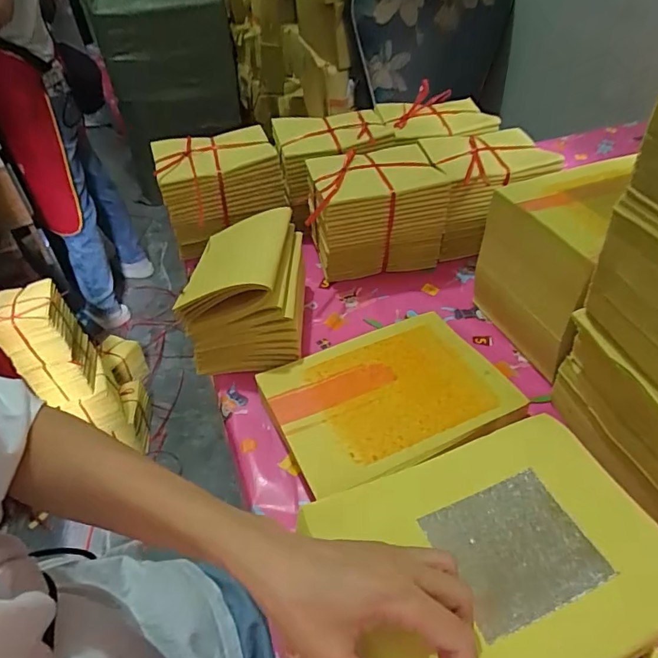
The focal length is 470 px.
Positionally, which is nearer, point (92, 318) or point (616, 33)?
point (616, 33)

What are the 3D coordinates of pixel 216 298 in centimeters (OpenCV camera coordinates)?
(-11.4, -3.1, 48.0)

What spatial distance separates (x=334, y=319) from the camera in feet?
1.957

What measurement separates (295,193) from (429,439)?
1.346ft

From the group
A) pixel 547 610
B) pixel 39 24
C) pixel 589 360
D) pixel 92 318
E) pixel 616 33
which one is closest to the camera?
pixel 547 610

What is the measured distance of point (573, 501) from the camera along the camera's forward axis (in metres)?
0.349

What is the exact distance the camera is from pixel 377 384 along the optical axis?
1.597ft

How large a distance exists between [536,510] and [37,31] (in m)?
1.637

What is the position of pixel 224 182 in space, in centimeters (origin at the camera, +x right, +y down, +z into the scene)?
(-14.3, -20.1, 65.2)

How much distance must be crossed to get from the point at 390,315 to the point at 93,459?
388mm

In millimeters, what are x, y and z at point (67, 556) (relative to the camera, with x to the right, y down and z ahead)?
(-257, 223, 459)

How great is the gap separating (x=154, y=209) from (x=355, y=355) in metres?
1.946

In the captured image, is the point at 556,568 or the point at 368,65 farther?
the point at 368,65

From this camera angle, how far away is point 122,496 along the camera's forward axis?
298 mm

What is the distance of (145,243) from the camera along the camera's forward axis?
2016 mm

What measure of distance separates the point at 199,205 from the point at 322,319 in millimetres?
221

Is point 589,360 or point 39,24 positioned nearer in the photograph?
point 589,360

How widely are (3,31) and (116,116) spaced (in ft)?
4.415

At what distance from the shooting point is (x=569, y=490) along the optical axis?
0.355m

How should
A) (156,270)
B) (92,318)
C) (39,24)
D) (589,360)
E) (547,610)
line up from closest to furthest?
(547,610)
(589,360)
(39,24)
(92,318)
(156,270)

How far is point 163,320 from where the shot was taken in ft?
5.460

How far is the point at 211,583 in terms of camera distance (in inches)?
20.47

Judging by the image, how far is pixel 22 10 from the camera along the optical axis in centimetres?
117.2
